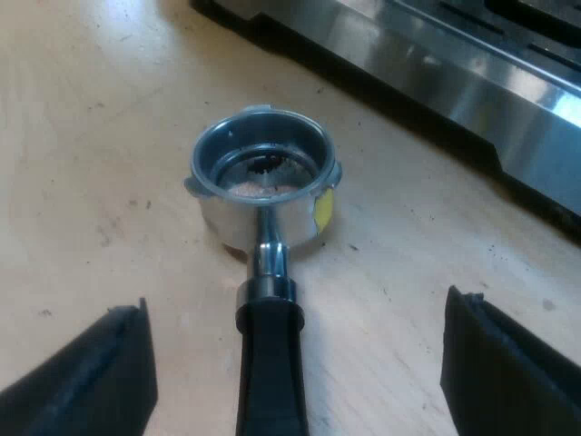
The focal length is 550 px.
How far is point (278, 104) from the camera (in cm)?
30.8
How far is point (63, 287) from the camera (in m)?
0.232
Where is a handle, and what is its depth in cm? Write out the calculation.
Position in the image: (269, 322)
Endpoints: (241, 366), (300, 366)
Apparent size = 300 - 241 = 59 px
Physical size ~ 2.0 cm
Distance from the camera = focal length * physical size / apparent size = 550 * 2.0 / 59 = 18.6 cm
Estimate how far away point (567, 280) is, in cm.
24.1
